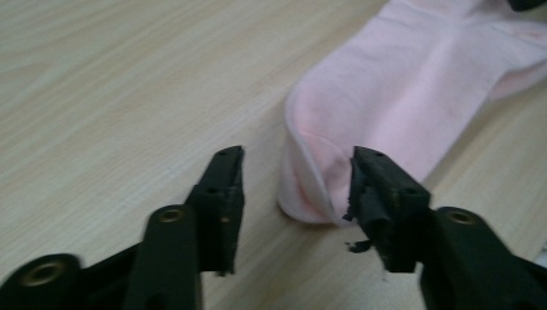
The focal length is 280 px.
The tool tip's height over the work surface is 0.020 m.
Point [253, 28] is 0.000 m above the work surface.
